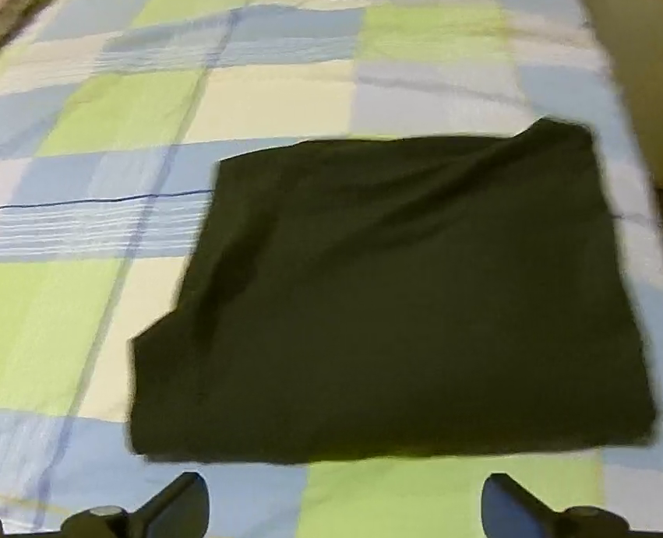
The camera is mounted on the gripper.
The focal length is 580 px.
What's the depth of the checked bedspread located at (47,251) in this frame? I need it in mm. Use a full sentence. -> In camera coordinates, the checked bedspread located at (47,251) has a depth of 493 mm.
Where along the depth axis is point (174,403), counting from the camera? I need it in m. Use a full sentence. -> The camera sees point (174,403) at a depth of 0.37 m.
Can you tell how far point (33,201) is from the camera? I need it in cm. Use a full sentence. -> The estimated depth of point (33,201) from the camera is 54 cm.
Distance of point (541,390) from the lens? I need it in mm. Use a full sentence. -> The estimated depth of point (541,390) from the camera is 340 mm.
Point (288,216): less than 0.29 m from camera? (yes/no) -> no
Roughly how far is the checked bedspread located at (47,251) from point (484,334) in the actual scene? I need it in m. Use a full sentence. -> The distance separating the checked bedspread located at (47,251) and point (484,334) is roughly 0.39 m.
